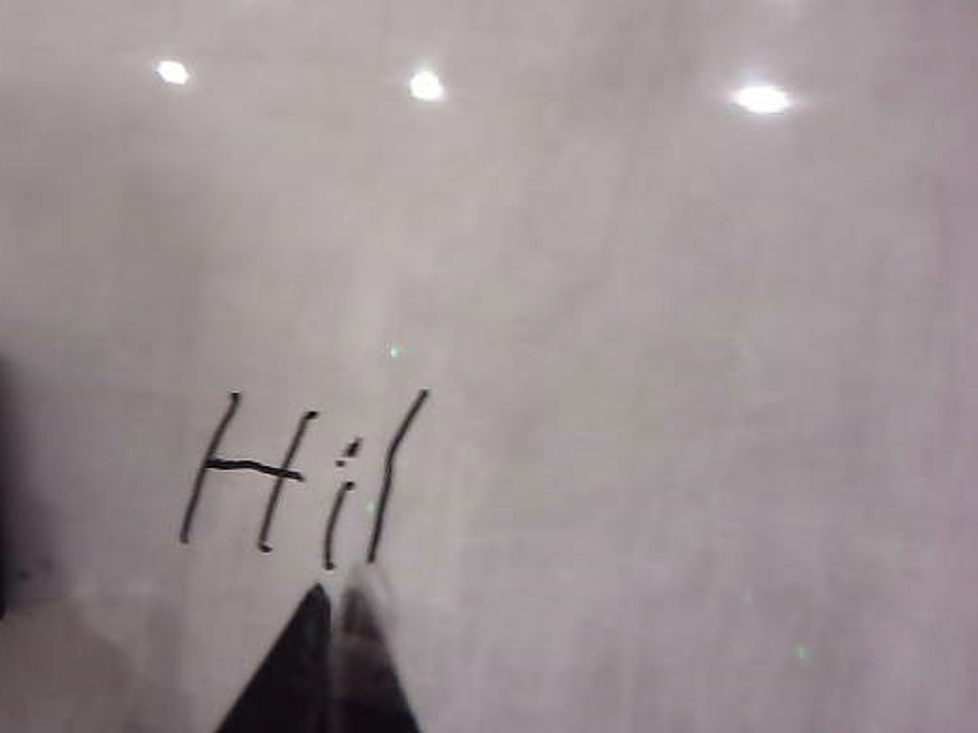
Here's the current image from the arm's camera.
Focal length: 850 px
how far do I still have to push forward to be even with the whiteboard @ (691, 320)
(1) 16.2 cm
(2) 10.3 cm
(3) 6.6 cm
1
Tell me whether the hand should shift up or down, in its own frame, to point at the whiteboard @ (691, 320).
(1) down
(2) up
1
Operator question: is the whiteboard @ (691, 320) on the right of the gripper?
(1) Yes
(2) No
1
